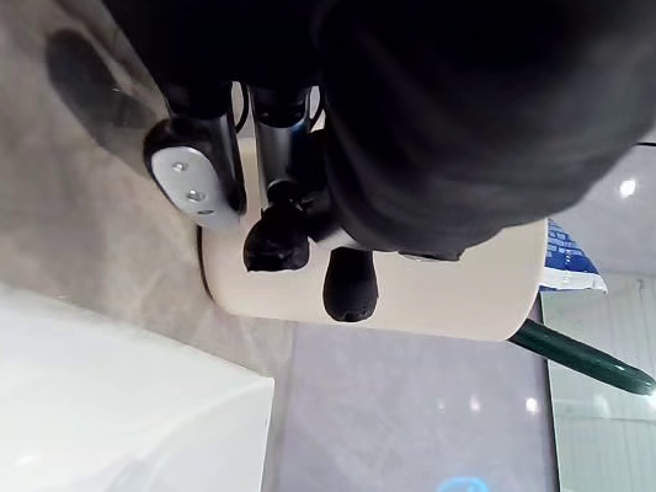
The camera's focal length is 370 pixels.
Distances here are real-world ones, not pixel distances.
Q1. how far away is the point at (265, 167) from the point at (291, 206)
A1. 1.4 cm

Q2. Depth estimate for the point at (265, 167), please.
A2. 10.8 cm

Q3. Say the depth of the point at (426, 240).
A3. 7.3 cm

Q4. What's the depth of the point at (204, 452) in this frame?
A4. 25.8 cm

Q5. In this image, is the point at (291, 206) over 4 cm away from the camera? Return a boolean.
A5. true

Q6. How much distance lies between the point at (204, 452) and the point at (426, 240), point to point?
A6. 25.7 cm

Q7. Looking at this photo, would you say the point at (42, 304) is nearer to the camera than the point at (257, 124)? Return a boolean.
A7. true

